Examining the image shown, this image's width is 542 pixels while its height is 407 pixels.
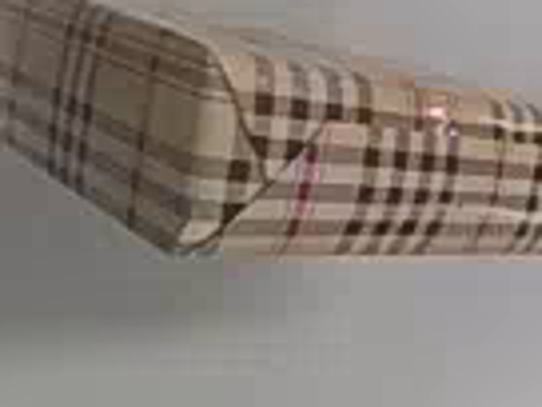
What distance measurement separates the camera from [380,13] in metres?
0.273

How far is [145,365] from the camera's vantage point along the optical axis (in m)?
0.250

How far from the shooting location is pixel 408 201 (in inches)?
5.71

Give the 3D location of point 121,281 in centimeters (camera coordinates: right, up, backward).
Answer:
(-3.6, -2.0, -24.3)

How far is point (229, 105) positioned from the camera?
0.124 metres

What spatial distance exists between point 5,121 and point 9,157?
1.68 inches

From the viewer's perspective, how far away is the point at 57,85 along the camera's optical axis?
161mm

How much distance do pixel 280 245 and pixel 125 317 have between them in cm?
11.7

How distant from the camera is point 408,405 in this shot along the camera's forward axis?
1.009ft

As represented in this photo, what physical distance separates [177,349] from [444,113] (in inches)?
5.24

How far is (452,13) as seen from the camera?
29.0 cm

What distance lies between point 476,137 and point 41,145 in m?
0.076

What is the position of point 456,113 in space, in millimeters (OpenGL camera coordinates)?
(32, 16, -148)

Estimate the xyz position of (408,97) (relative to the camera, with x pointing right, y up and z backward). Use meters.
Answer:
(0.023, 0.017, -0.142)

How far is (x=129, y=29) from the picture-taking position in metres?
0.144

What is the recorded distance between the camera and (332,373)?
0.287m
